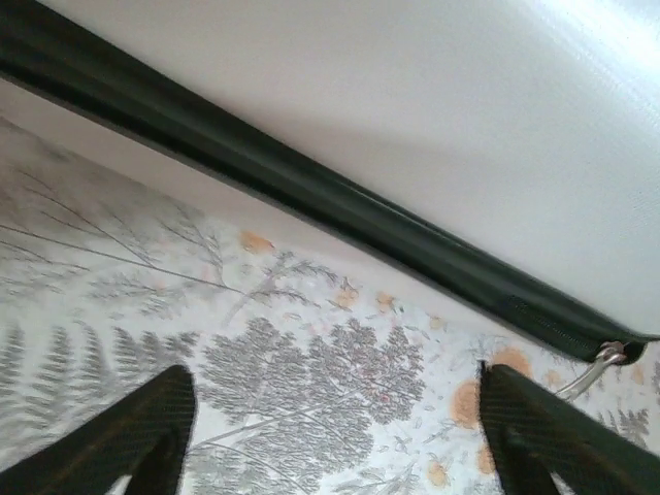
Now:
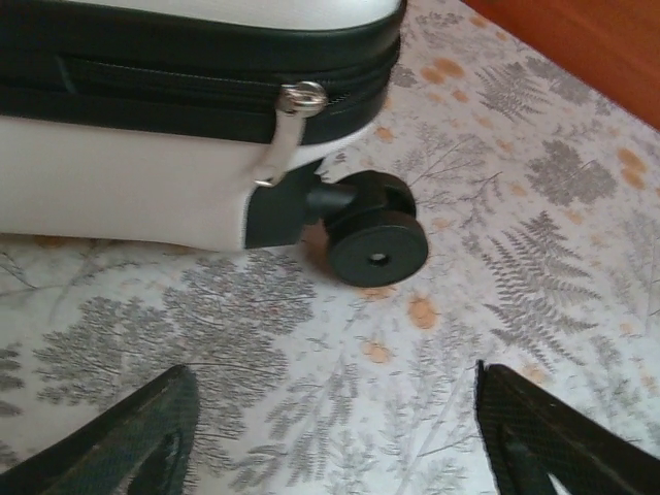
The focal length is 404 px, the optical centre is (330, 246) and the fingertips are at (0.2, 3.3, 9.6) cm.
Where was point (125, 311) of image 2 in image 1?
[278, 343]
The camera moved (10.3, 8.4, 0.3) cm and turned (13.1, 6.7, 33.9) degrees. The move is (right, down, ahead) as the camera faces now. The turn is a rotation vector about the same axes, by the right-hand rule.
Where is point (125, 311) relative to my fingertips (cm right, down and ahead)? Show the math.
Same point in image 1: (278, 343)
Lens distortion: small
Corrected for the turn = (278, 343) rotated by (-13.1, -6.7, -33.9) degrees = (324, 474)
Parallax in x = 324 − 125 = 199 px
Pixels from centre = 324 − 330 = -6 px
Depth = (focal length × move right − pixels from centre × move ahead) ÷ parallax = (404 × 10.3 − (-6) × 0.3) ÷ 199 = (4161.2 − (-1.8)) ÷ 199 = 4163 ÷ 199 = 20.9 cm
Right of the camera = (x − centre x) × depth ÷ focal length = (125 − 330) × 20.9 ÷ 404 = -10.6 cm
Down from the camera = (y − centre y) × depth ÷ focal length = (311 − 246) × 20.9 ÷ 404 = 3.4 cm
From the fingertips = (right, down, depth) − fingertips = (-10.6, 3.4, 20.9) − (0.2, 3.3, 9.6) = (-10.8, 0.1, 11.3) cm
Would the fingertips close on that exact spot? no
